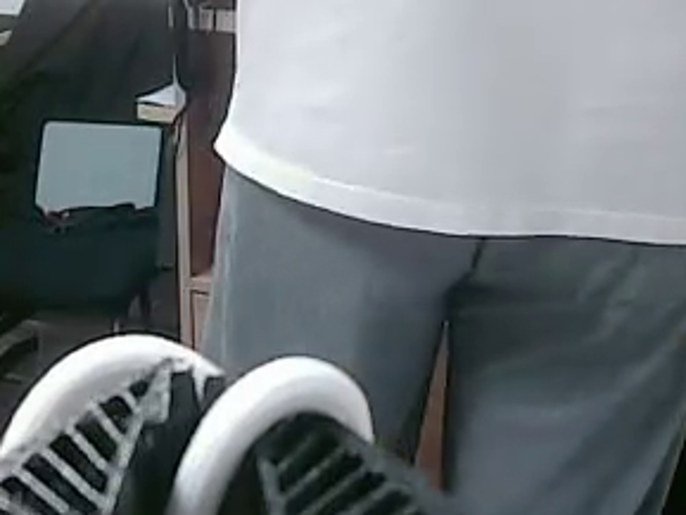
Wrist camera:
Say which is more distant from the camera: point x=577, y=219 or point x=24, y=81.
[A] point x=24, y=81
[B] point x=577, y=219
[A]
Estimate how far from the lens point x=649, y=1 is.
[A] 411 mm
[B] 290 mm
[C] 205 mm
[D] 581 mm
[D]
how far away is point x=551, y=392 from the camera in this shot
[A] 747 mm
[B] 1430 mm
[A]
I'd like the distance from the camera to point x=642, y=350.
[A] 1049 mm
[B] 717 mm
[C] 489 mm
[B]
Find the depth of point x=418, y=39.
[A] 588 mm
[B] 337 mm
[C] 1028 mm
[D] 193 mm
[A]
